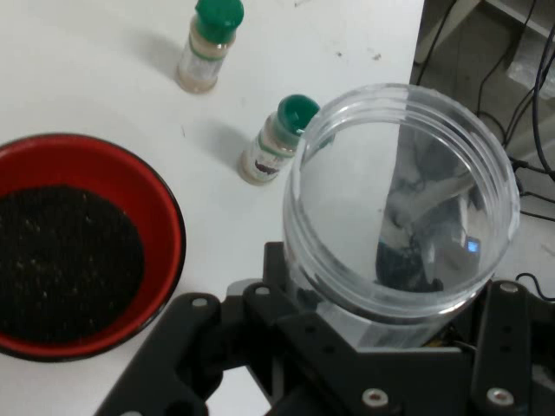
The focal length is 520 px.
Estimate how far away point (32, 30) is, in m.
0.454
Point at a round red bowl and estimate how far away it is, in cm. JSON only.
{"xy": [89, 164], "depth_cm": 38.6}
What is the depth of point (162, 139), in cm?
46.1
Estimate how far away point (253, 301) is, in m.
0.138
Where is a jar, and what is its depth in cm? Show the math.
Pixel: (217, 21)
Edges: (188, 38), (227, 50)
Size in the image = √((227 - 188)² + (50 - 38)²) = 41 px
True size ≈ 3.3 cm
Depth = focal length · true size / size in the image = 520 · 3.3 / 41 = 41.9 cm
